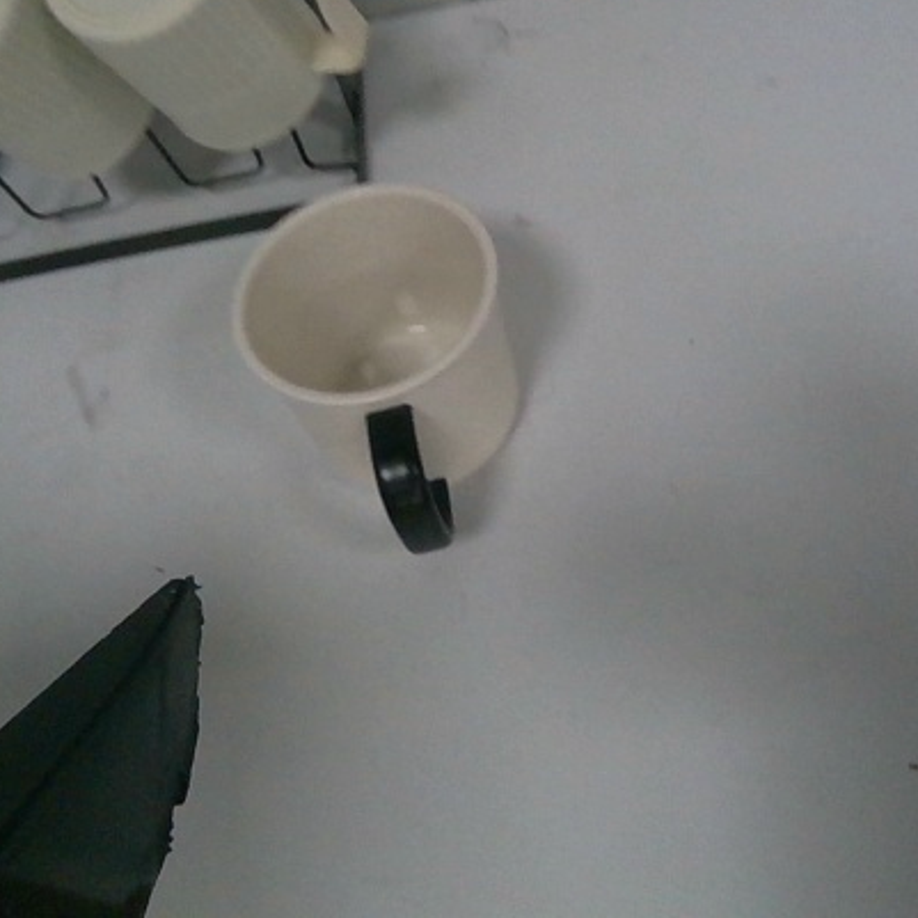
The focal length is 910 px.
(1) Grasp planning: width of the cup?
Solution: 4.6 in
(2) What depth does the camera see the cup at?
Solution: 15.9 in
